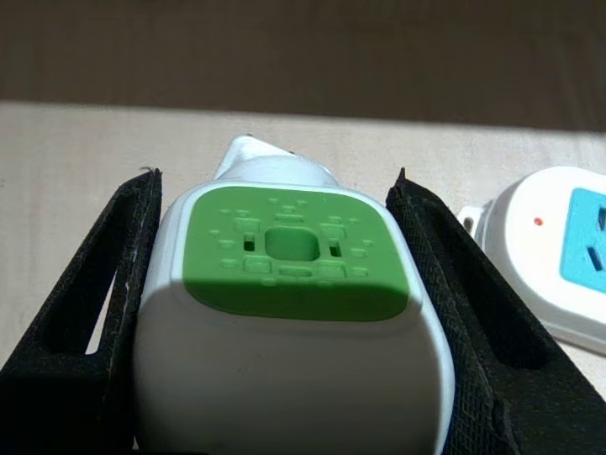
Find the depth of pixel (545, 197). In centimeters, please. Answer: Somewhere near 19.0cm.
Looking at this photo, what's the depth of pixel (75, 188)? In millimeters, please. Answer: I'd say 205mm.
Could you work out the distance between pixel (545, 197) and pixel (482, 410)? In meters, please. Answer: Looks like 0.137m.
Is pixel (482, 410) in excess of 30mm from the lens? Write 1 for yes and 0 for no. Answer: 1
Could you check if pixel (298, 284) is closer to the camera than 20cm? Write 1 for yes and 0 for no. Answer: 1
